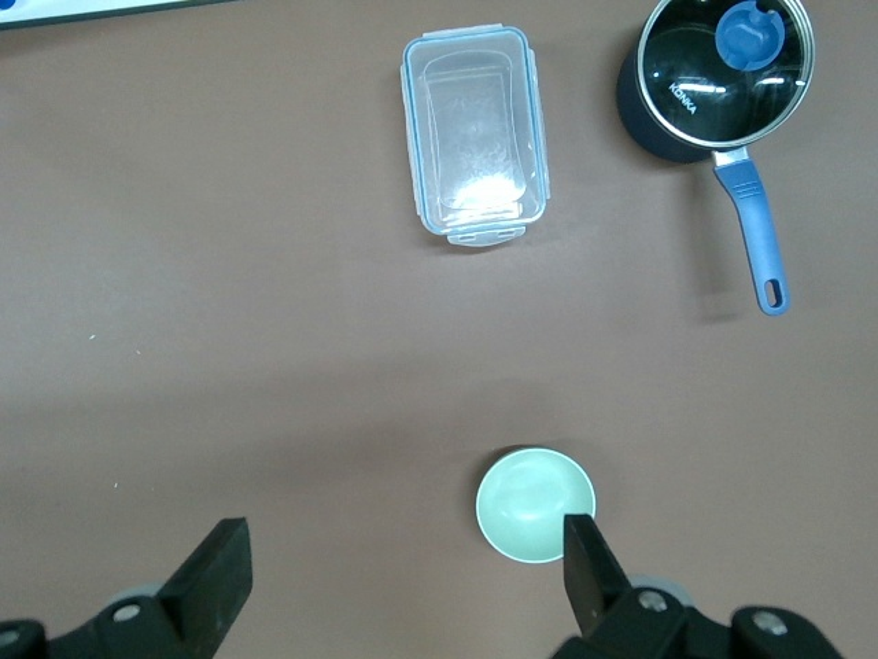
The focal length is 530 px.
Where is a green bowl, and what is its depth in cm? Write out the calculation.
Position in the image: (535, 486)
Edge pixels: (497, 550), (568, 457)
Size in pixels = sqrt((568 - 497)^2 + (550 - 457)^2) = 117 px
Actual size ≈ 13.5 cm
Distance from the camera = focal length * actual size / size in pixels = 530 * 13.5 / 117 = 61.2 cm
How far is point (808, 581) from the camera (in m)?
0.647
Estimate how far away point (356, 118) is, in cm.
61.3
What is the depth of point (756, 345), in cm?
62.5
